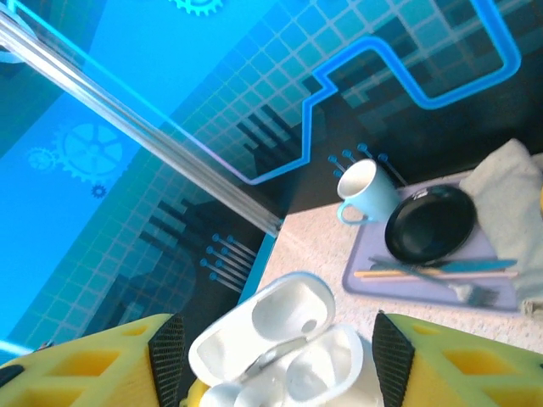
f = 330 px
To centre the black dish at [433, 222] in the photo, should the black dish at [433, 222] be slid right or left, as seen from the camera?

left

To turn away from the mug at [366, 188], should the wrist camera pan left or right?

left

If the image were flipped top to bottom before planning, on which side, right or left, would the mug at [366, 188] appear?

right

